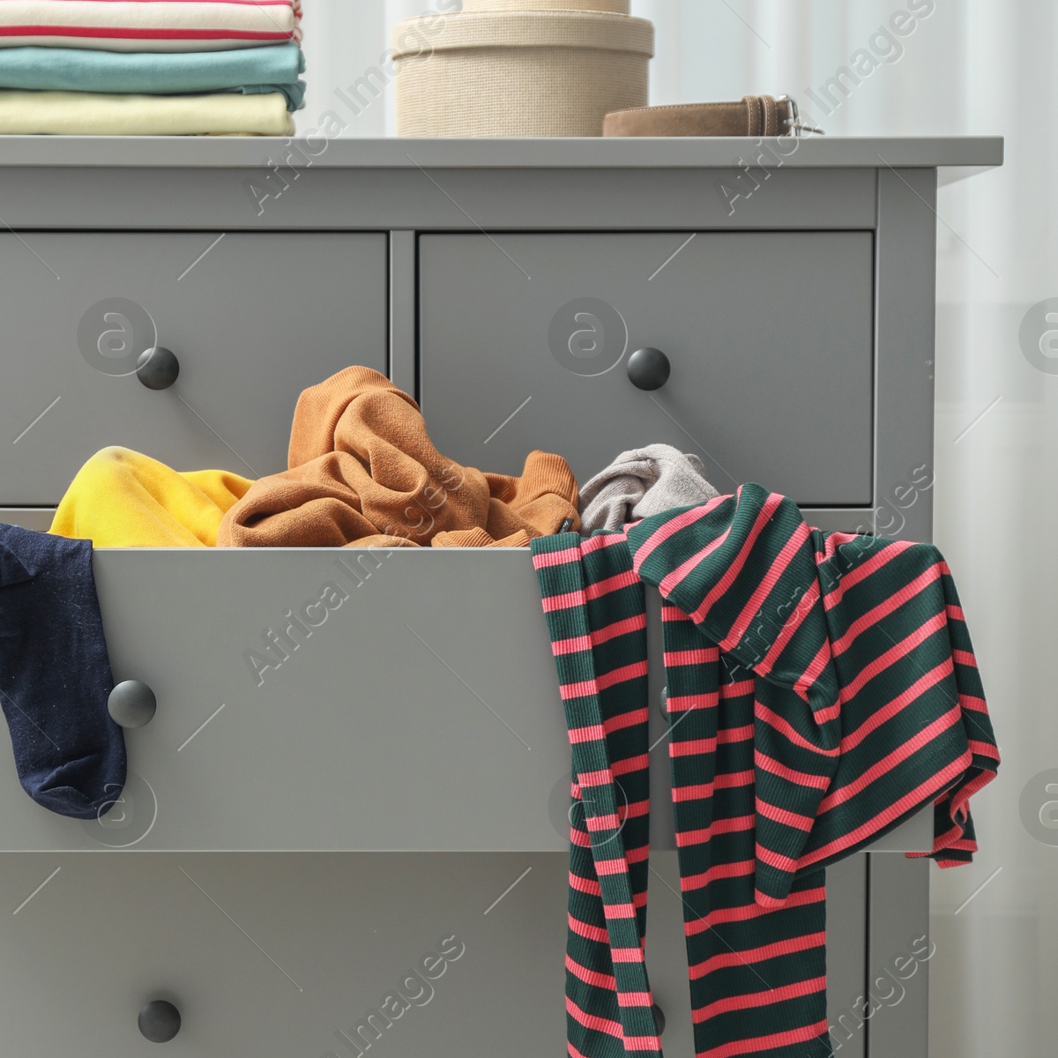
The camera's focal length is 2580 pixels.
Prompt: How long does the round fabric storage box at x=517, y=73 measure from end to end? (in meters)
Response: I'd guess 0.18 m.

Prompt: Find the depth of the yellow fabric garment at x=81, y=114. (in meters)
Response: Roughly 1.80 m from the viewpoint.

